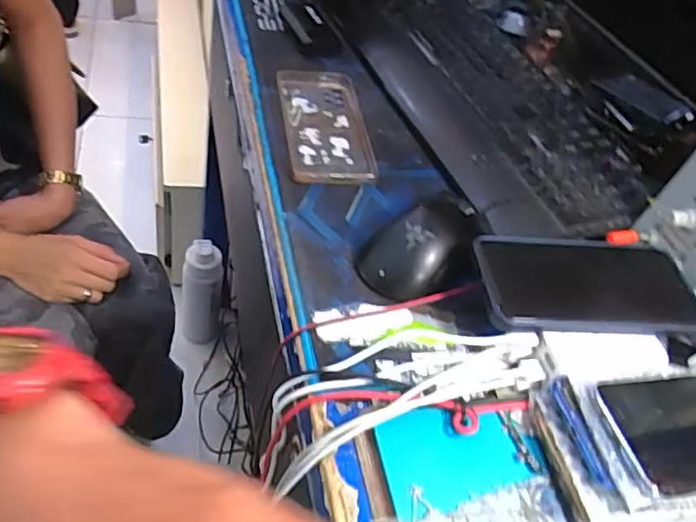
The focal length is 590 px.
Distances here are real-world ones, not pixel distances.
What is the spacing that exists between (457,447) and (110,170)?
1.832 m

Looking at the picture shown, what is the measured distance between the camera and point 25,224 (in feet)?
2.291

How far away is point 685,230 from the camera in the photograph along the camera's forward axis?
467 mm

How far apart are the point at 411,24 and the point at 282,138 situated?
276 millimetres

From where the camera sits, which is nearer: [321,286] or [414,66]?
[321,286]

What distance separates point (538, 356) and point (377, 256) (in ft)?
0.441

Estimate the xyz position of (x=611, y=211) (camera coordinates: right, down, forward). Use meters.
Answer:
(0.234, -0.044, 0.528)

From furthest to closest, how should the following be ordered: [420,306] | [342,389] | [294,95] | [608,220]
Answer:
[294,95] > [608,220] > [420,306] > [342,389]

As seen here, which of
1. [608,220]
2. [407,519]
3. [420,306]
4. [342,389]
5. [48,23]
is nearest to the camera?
[407,519]

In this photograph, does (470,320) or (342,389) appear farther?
(470,320)

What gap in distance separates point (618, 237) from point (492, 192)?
0.363 ft

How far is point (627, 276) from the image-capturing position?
426 millimetres

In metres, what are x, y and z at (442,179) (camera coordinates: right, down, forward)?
(0.088, -0.076, 0.555)

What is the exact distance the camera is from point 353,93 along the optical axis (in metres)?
0.621

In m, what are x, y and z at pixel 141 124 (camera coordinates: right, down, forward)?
(-0.651, -0.431, 1.862)

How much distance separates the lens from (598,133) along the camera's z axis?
1.986 ft

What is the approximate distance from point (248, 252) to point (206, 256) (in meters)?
0.122

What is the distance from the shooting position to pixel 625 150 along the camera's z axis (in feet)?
1.952

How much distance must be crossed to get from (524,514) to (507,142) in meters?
0.355

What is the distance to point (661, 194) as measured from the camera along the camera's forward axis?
19.53 inches

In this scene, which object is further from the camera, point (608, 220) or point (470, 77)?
point (470, 77)

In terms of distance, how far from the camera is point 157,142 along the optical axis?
5.935 ft

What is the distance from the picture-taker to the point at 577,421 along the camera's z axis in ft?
1.178
